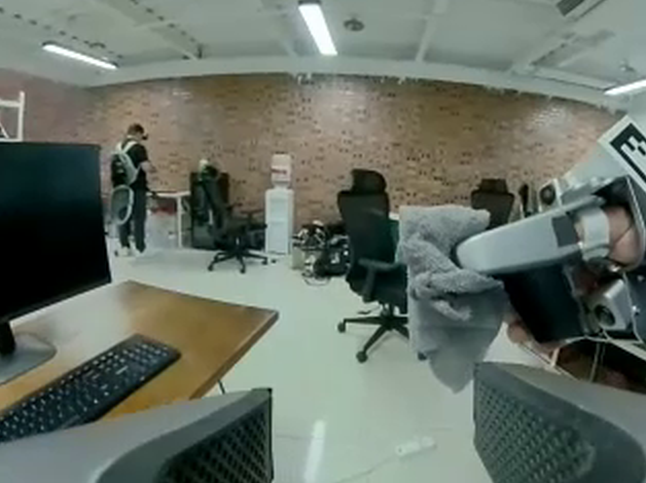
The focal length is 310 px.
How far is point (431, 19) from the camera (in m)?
2.774
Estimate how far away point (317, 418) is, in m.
1.311
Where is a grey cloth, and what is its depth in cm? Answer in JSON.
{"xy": [455, 307], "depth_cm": 18.1}
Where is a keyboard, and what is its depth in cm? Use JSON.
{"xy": [99, 383], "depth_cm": 42.2}
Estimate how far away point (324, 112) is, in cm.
409.4
